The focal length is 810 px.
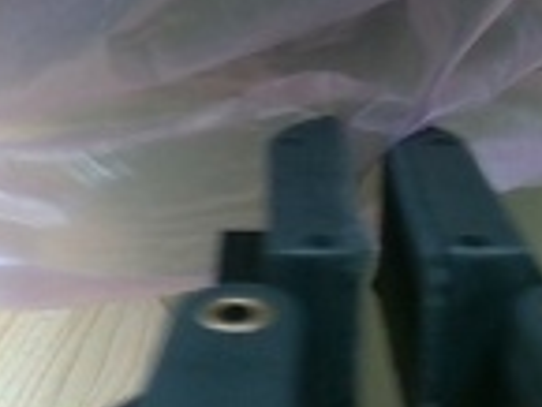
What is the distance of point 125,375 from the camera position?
22.8 centimetres

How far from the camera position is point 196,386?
66 millimetres

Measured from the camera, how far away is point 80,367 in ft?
0.76

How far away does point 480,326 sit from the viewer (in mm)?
81

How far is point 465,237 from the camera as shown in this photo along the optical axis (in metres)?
0.08

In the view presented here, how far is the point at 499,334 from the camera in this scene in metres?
0.08
